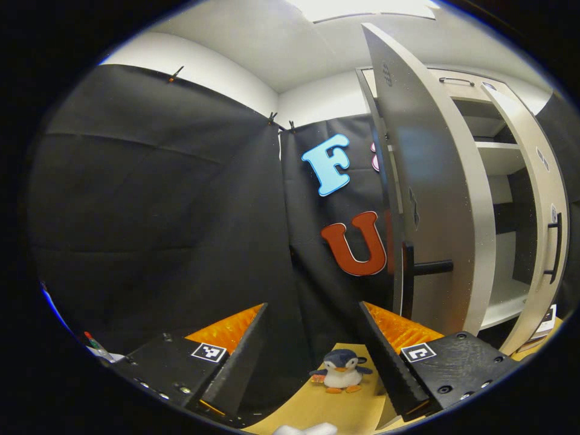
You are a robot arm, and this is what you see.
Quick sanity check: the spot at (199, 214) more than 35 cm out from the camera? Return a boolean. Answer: true
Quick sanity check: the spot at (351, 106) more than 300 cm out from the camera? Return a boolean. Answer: false
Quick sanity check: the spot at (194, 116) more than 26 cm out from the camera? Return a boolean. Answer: true
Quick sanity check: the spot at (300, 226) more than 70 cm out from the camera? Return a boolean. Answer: true
